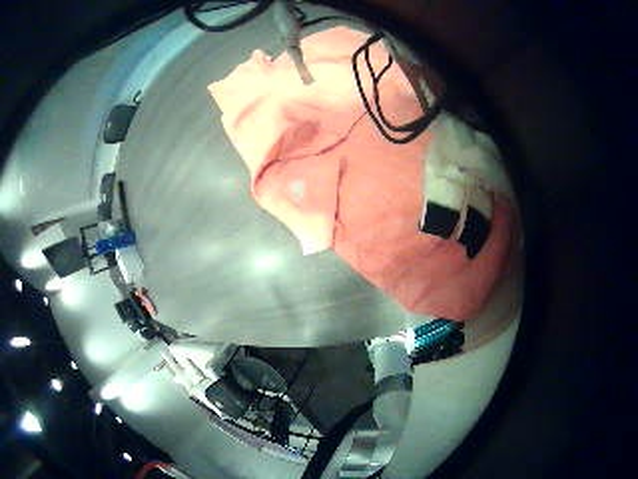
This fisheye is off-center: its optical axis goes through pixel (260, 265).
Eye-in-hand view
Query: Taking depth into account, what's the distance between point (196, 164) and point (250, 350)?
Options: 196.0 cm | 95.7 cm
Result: 196.0 cm
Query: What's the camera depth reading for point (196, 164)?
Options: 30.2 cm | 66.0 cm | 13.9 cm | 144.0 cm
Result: 30.2 cm
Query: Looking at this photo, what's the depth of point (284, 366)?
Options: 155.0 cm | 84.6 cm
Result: 155.0 cm
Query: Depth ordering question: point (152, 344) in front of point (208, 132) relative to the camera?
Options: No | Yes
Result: No
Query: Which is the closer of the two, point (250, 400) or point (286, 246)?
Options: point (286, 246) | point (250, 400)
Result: point (286, 246)
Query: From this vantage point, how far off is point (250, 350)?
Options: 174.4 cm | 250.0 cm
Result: 174.4 cm
